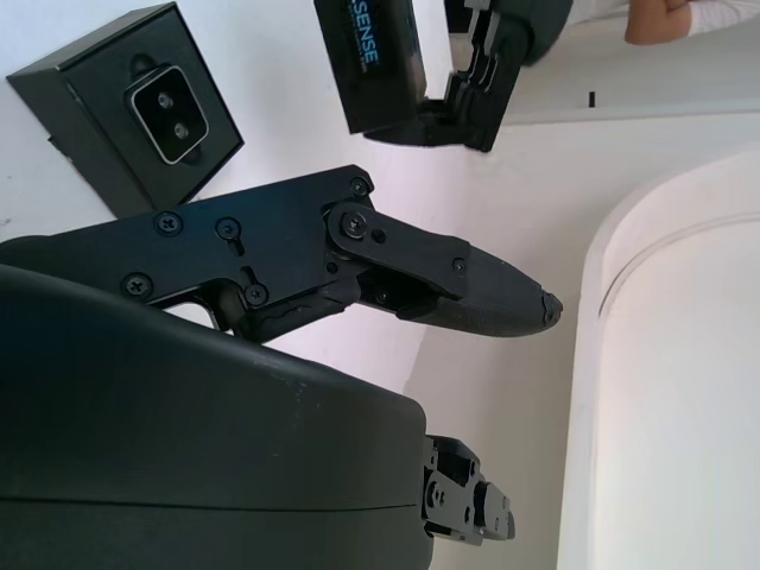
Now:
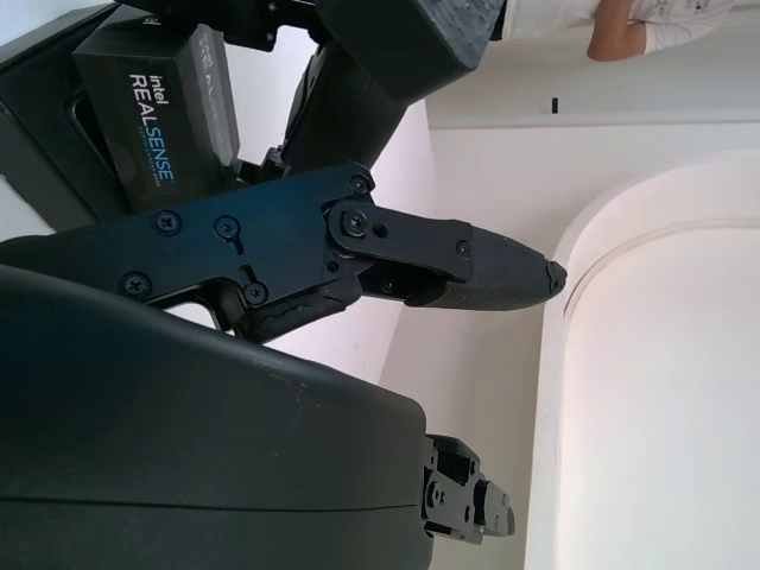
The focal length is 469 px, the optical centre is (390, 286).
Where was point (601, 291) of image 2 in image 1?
[640, 286]
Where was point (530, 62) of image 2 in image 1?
[566, 57]
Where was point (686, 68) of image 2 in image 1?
[734, 56]
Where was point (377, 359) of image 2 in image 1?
[410, 353]
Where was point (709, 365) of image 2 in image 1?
[756, 361]
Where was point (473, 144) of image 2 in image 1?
[507, 140]
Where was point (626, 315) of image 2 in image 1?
[666, 310]
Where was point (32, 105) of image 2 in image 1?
[98, 94]
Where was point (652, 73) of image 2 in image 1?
[696, 63]
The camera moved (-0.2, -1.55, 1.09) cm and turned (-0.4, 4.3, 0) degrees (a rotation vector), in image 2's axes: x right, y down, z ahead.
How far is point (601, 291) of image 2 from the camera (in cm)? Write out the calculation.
In image 1: (640, 286)
Lens distortion: small
Corrected for the turn = (640, 286) rotated by (0.4, -4.3, 0) degrees = (596, 283)
Shift in y = 283 − 291 = -8 px, too small to triangulate
Estimated depth ≈ 82.8 cm
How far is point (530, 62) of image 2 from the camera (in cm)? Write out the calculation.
In image 1: (566, 57)
Lens distortion: small
Corrected for the turn = (566, 57) rotated by (0.4, -4.3, 0) degrees = (527, 59)
Shift in x = 527 − 530 = -3 px, too small to triangulate
Estimated depth ≈ 142.4 cm
